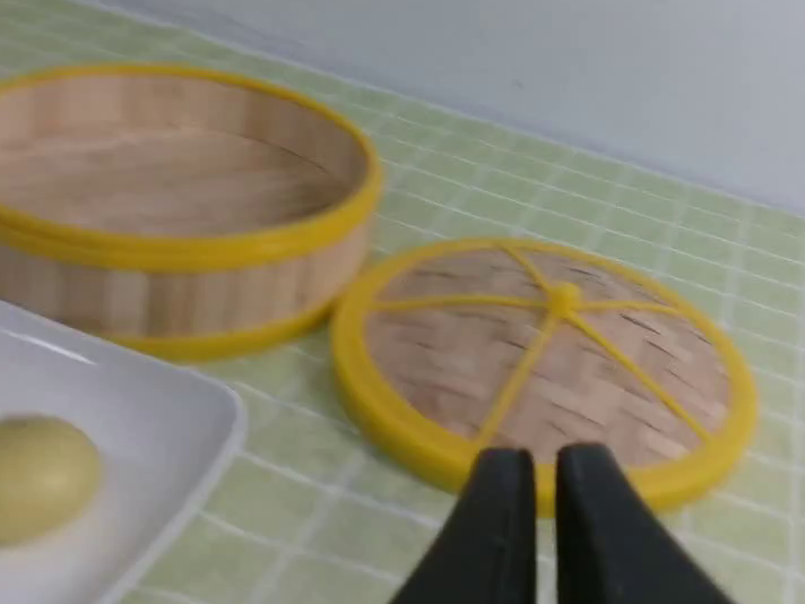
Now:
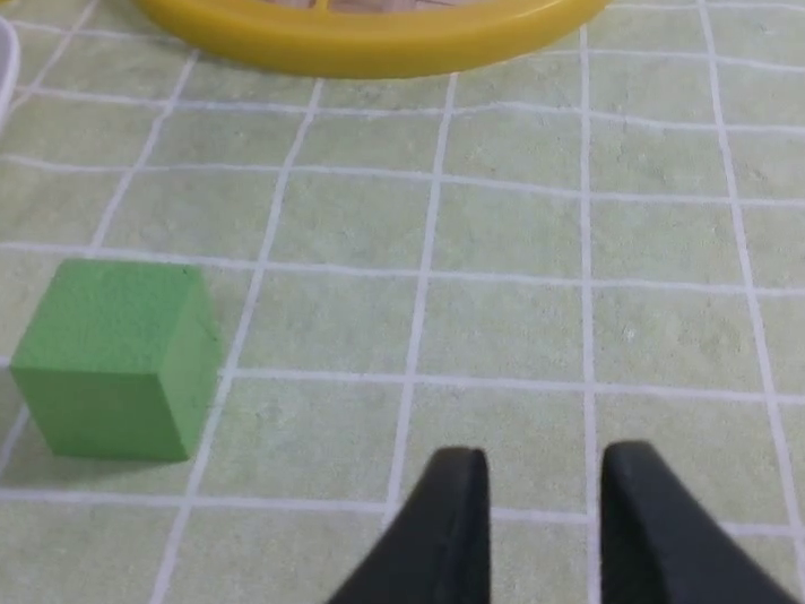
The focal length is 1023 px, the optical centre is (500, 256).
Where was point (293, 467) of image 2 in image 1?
out of view
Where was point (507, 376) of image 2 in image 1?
out of view
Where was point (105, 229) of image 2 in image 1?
[254, 602]
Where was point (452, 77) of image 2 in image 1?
hidden
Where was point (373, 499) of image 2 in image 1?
out of view
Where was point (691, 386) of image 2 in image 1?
out of view
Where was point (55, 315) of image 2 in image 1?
out of view
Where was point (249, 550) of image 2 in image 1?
out of view
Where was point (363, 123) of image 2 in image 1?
hidden
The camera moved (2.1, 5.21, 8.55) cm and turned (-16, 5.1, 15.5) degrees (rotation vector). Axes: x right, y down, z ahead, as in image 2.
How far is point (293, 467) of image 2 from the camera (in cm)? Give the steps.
Same point in image 1: out of view, so can't triangulate
Estimated depth ≈ 25.7 cm
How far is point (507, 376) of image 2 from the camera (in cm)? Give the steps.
Same point in image 1: out of view, so can't triangulate
Estimated depth ≈ 28.0 cm
